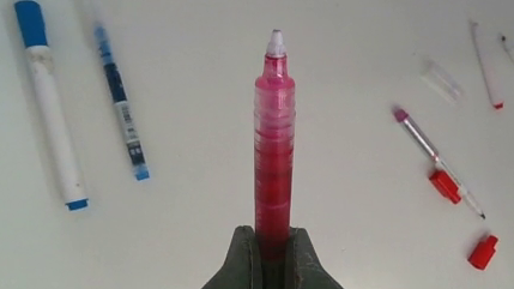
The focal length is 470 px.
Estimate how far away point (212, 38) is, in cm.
36.2
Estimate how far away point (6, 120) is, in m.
0.32
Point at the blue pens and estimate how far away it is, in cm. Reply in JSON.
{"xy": [49, 106], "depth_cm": 31.6}
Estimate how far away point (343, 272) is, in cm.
39.6
